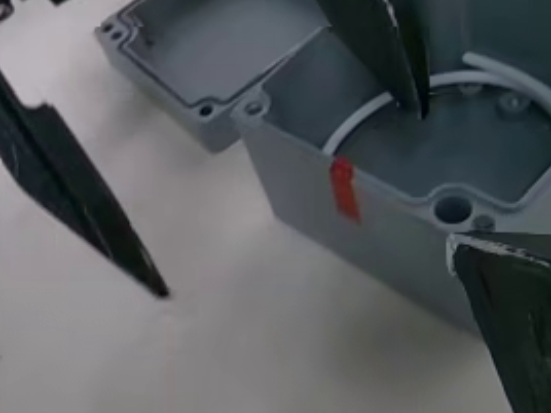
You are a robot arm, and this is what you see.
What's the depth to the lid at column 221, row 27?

Depth: 29.1 cm.

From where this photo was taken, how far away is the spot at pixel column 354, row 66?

The depth is 22.9 cm.

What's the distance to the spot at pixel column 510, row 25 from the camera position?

The depth is 21.6 cm.

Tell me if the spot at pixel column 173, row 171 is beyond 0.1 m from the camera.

Yes.

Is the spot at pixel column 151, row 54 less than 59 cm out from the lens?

Yes.

